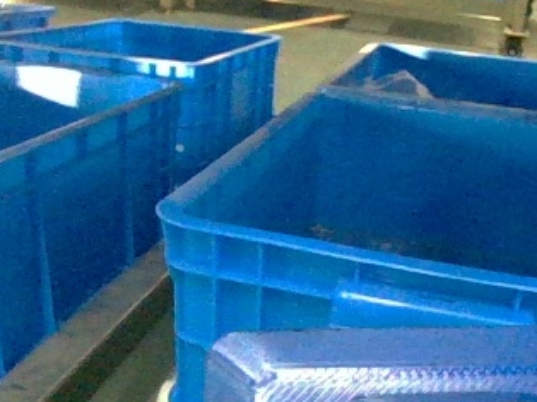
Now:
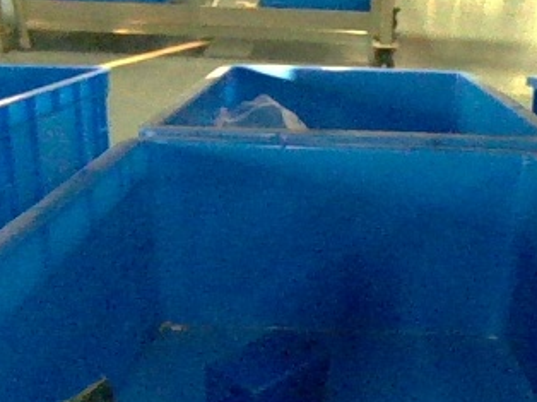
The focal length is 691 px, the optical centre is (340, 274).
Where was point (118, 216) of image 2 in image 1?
[302, 142]
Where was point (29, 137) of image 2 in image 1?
[227, 85]
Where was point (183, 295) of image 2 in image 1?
[331, 207]
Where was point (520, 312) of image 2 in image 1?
out of view
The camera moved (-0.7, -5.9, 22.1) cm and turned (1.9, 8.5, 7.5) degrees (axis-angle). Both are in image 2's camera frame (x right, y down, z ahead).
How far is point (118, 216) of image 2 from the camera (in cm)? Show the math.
Match in image 1: (302, 142)
Lens distortion: small
Corrected for the turn = (302, 142) rotated by (-1.9, -8.5, -7.5) degrees = (183, 176)
Shift in x = 183 − 118 = 65 px
Pixels from centre = 183 − 340 = -157 px
Depth = (focal length × move right − pixels from centre × move ahead) / shift = (691 × (-0.7) − (-157) × 22.1) / 65 = (-483.7 − (-3469.7)) / 65 = 2986 / 65 = 45.9 cm
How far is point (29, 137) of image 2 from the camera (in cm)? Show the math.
Match in image 1: (227, 85)
Lens distortion: small
Corrected for the turn = (227, 85) rotated by (-1.9, -8.5, -7.5) degrees = (97, 126)
Shift in x = 97 − 29 = 68 px
Pixels from centre = 97 − 340 = -243 px
Depth = (focal length × move right − pixels from centre × move ahead) / shift = (691 × (-0.7) − (-243) × 22.1) / 68 = (-483.7 − (-5370.3)) / 68 = 4886.6 / 68 = 71.9 cm
